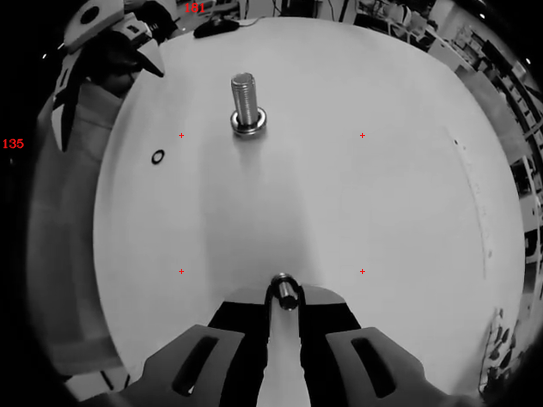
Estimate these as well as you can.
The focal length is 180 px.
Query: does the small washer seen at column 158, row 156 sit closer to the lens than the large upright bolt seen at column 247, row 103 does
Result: No.
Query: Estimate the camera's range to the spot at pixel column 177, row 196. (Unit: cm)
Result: 16.0 centimetres.
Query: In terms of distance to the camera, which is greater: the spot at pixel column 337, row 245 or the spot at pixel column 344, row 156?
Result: The spot at pixel column 344, row 156.
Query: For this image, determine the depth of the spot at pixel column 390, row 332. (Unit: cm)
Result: 11.8 centimetres.
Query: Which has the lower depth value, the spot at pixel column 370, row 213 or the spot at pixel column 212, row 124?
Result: The spot at pixel column 370, row 213.
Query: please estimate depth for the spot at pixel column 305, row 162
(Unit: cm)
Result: 16.7 centimetres.
